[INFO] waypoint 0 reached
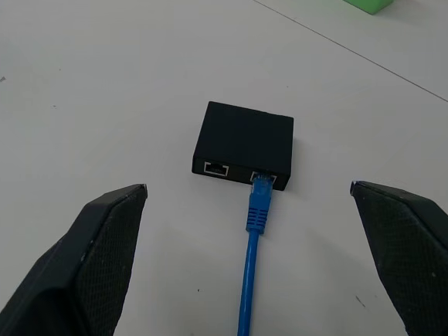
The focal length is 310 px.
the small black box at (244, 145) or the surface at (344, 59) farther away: the surface at (344, 59)
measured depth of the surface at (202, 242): 15 centimeters
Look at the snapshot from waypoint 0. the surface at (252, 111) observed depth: 18 centimeters
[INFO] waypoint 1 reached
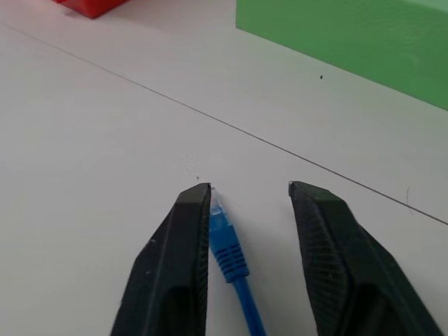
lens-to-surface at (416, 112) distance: 18 centimeters
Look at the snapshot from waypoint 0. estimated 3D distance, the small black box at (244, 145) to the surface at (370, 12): 24 centimeters
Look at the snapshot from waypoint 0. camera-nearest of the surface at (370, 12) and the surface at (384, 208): the surface at (384, 208)
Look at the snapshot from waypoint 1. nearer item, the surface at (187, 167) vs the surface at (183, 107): the surface at (187, 167)
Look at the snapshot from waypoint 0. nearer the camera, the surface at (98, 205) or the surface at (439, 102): the surface at (98, 205)
